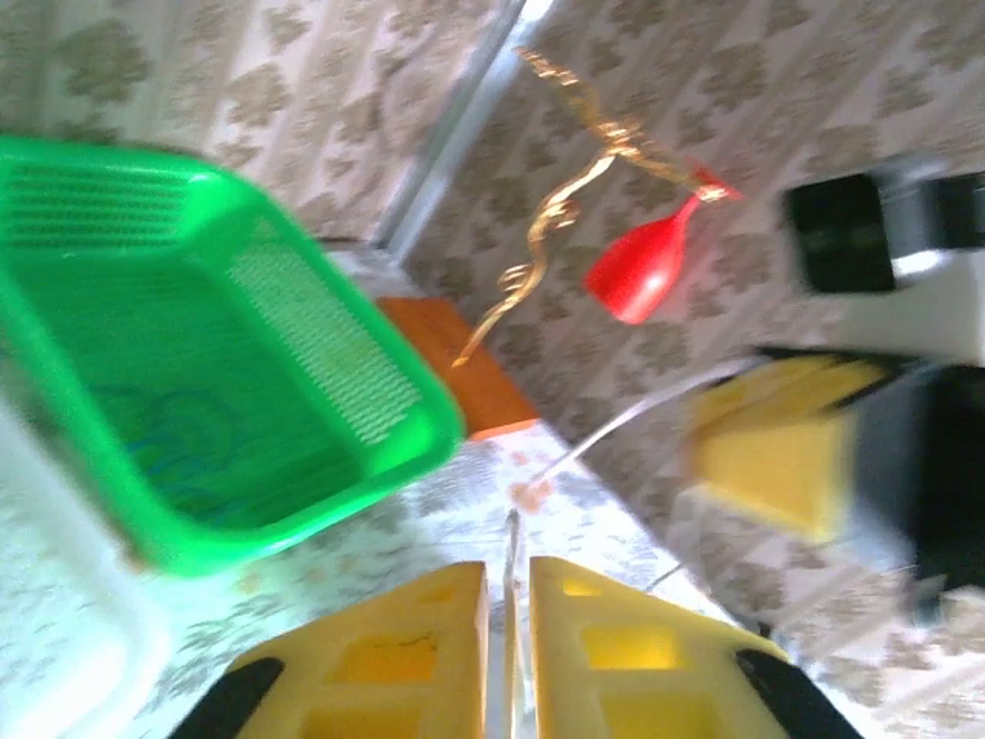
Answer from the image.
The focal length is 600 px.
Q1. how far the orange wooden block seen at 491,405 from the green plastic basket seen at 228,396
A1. 29 centimetres

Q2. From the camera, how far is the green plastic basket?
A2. 50 centimetres

